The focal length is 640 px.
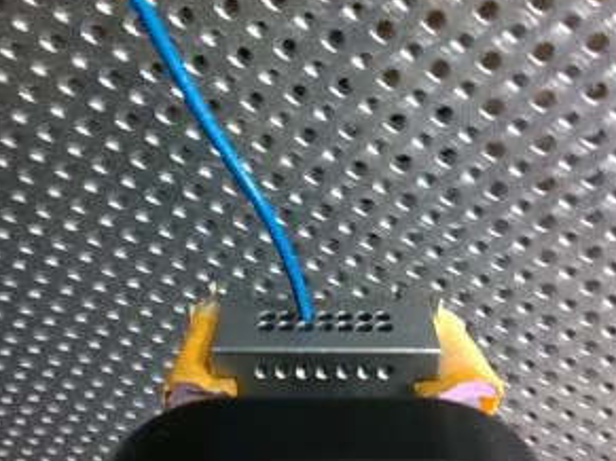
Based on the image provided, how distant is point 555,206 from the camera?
0.29 m

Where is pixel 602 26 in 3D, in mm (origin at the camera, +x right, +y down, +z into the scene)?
(113, -78, 245)

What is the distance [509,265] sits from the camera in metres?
0.31

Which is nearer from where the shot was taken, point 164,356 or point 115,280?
point 115,280

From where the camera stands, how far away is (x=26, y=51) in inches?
11.12

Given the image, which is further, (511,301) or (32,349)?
(32,349)

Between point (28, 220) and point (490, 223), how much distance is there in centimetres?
23.1

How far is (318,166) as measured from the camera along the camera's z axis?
292 millimetres

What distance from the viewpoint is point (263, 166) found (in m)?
0.30

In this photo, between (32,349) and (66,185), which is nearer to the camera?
(66,185)

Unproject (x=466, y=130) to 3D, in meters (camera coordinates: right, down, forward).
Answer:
(0.069, -0.044, 0.276)

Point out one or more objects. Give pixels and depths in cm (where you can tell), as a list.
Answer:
- grey connector (327,335): 11.8 cm
- blue cable (225,149)

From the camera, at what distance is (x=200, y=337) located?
12.6 cm

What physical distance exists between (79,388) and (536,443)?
0.912 feet

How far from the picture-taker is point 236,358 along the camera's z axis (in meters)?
0.12

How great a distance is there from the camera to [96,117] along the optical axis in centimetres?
29.4

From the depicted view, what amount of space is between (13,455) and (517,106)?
399 mm

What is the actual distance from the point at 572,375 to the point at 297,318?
26.8 cm
